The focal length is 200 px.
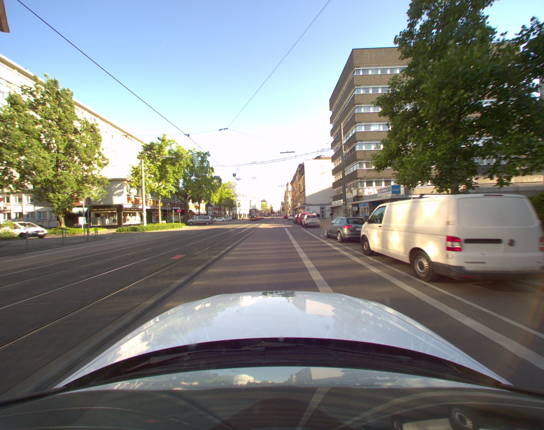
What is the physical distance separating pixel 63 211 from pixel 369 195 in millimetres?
43675

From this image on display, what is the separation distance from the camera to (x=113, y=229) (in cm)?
3339

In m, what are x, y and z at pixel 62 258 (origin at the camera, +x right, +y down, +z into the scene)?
(-8.33, 1.72, 7.93)

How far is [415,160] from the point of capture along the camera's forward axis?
9.26 metres

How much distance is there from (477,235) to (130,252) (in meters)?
11.4

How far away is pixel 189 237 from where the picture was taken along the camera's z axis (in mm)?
14639

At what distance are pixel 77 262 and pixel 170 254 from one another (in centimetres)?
283

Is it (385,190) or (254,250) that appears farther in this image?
(385,190)

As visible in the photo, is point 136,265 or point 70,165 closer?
point 136,265

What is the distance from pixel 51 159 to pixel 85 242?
62.0 ft

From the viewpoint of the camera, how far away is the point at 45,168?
80.7 ft

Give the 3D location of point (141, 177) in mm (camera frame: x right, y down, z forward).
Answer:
(-20249, -5330, 30722)

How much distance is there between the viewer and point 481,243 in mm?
3845

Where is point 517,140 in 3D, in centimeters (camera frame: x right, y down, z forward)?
(965, -287, 813)

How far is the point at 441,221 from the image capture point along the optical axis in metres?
4.16

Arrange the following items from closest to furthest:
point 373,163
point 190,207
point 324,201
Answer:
point 373,163
point 324,201
point 190,207

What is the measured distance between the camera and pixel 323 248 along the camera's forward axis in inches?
369

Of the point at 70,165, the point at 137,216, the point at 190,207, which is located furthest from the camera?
the point at 190,207

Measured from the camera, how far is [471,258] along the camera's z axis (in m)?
3.89

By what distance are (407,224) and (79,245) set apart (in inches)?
714

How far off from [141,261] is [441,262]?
8.33 metres

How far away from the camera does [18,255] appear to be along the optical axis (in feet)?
34.5

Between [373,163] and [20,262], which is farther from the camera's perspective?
[373,163]
